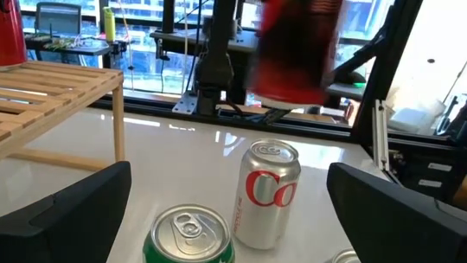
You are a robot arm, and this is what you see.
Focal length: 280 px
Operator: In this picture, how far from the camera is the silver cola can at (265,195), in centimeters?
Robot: Around 29.8 centimeters.
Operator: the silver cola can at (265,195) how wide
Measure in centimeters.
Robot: Probably around 6.2 centimeters.
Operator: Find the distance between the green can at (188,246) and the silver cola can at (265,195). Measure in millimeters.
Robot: It comes to 143 millimeters.
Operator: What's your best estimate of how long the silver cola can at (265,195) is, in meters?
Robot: Looks like 0.132 meters.
